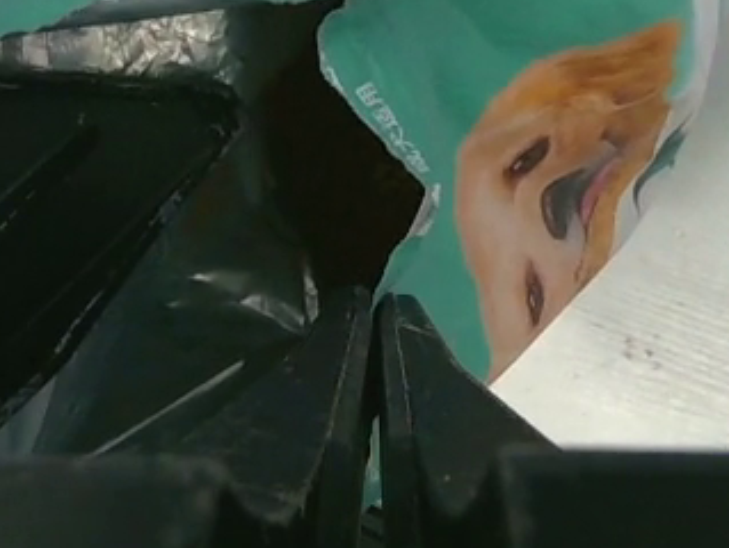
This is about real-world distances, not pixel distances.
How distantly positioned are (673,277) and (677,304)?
0.014 metres

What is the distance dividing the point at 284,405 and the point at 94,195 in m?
0.092

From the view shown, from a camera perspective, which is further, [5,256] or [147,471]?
[5,256]

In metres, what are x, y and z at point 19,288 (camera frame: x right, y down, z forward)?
(-0.061, 0.002, 0.161)

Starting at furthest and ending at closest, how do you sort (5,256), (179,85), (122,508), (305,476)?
(179,85) > (5,256) > (305,476) > (122,508)

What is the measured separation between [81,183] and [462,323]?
7.6 centimetres

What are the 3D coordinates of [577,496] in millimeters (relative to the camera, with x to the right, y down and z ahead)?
(8, 8, 33)

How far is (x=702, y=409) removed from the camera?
1.510 feet

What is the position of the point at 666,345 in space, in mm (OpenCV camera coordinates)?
(156, 37, 465)

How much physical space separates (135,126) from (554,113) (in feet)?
0.286

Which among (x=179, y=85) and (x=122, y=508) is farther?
(x=179, y=85)

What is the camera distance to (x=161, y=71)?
7.04 inches

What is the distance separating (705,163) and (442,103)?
0.323m

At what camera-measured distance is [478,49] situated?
17.0cm

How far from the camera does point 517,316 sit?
0.636 feet

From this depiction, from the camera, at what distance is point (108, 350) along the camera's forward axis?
0.654 ft

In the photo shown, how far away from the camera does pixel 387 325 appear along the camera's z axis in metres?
0.128

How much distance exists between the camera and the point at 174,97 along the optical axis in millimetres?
180

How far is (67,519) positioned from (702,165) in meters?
0.451

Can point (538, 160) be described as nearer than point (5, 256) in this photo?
No

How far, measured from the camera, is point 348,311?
0.425ft

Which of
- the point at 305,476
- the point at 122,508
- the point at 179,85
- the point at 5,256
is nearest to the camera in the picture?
the point at 122,508

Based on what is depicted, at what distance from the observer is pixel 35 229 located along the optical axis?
163mm
